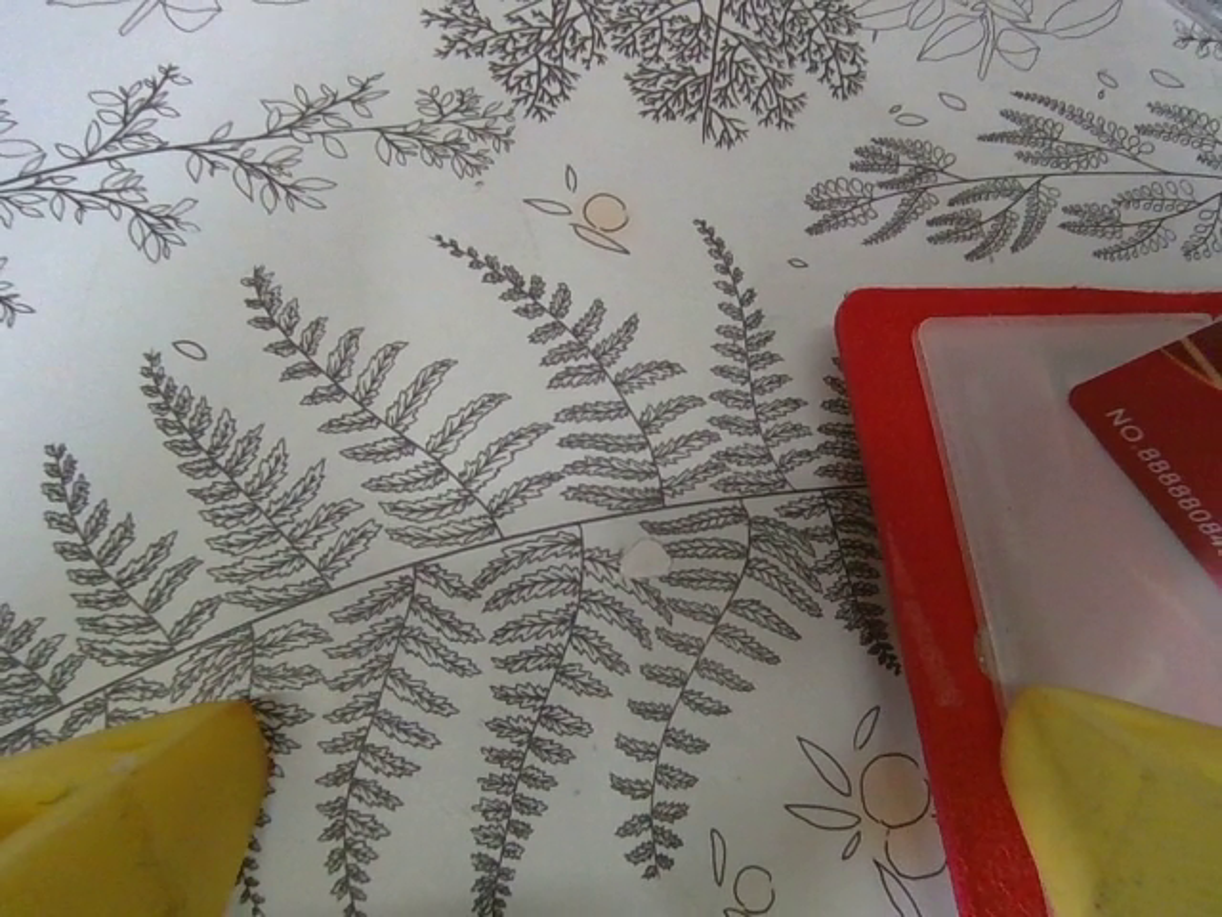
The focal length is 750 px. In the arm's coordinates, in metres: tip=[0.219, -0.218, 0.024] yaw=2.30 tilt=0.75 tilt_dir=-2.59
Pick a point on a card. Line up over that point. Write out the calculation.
Card: at (1152, 409)
Going straight down, the gripper lands at: (618, 726)
Offset right in the picture ≈ 0.076 m
Offset up in the picture ≈ 0.043 m
Picture right, in the arm's axes = (cos(yaw), sin(yaw)) = (cos(2.30), sin(2.30)) = (-0.666, 0.746)
Picture up, in the arm's axes = (-sin(yaw), cos(yaw)) = (-0.746, -0.666)
Move = offset right · picture right + offset up · picture up = 0.076 · (-0.666, 0.746) + 0.043 · (-0.746, -0.666) = (-0.083, 0.028) m
New position = tip + move = (0.219, -0.218) + (-0.083, 0.028) = (0.136, -0.190) m
Distance to move = √((-0.083)² + 0.028²) = 0.088 m
Lined up to begin with (within 0.02 m)? 0.088 ≥ 0.02, so no
